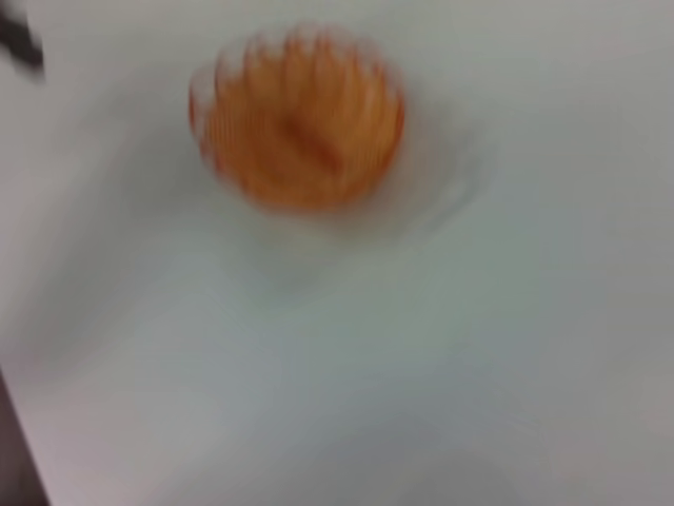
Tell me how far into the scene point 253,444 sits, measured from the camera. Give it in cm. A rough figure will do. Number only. 43
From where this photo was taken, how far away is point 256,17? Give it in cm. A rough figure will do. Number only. 65
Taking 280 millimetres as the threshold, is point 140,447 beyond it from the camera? yes
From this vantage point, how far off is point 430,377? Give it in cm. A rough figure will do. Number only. 40
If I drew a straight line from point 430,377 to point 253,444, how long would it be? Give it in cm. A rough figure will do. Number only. 13
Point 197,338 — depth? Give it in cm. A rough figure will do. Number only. 48
